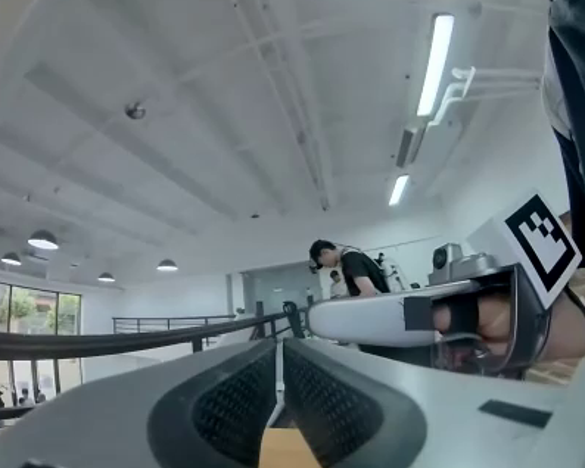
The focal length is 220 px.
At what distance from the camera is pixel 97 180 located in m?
3.601

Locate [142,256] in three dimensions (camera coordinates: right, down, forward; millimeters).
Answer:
(-5145, 825, 6749)

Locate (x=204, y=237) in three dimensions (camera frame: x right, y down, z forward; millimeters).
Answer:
(-2742, 126, 6626)

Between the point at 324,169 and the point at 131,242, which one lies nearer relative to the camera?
the point at 324,169

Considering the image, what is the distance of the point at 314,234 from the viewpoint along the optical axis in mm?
6022

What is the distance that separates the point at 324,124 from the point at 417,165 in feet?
5.580

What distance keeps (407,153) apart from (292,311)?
2.668 meters

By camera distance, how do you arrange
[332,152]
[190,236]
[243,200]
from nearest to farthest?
1. [332,152]
2. [243,200]
3. [190,236]

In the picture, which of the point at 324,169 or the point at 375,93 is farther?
the point at 324,169

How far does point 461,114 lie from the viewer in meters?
2.691

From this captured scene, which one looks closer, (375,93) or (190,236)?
(375,93)

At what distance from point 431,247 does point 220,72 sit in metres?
5.785

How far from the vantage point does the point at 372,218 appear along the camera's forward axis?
226.42 inches

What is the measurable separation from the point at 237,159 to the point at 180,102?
1472 mm

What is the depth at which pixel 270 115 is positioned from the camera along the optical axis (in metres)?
3.024

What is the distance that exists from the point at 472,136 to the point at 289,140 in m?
3.284

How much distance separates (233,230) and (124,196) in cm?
312.6

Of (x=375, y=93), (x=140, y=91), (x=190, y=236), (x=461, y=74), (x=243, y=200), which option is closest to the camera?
(x=461, y=74)

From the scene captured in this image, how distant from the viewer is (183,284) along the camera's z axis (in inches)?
250.97

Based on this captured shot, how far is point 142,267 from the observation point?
666.0 centimetres

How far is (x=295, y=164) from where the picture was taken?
14.186ft

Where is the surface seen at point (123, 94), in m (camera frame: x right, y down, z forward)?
(-2.194, -1.811, 2.156)

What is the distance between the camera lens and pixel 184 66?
2051 millimetres
